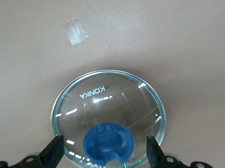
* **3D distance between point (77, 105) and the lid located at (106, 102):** 0.043 m
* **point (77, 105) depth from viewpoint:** 0.212 m
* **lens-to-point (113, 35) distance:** 0.194 m
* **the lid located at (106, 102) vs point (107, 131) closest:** point (107, 131)
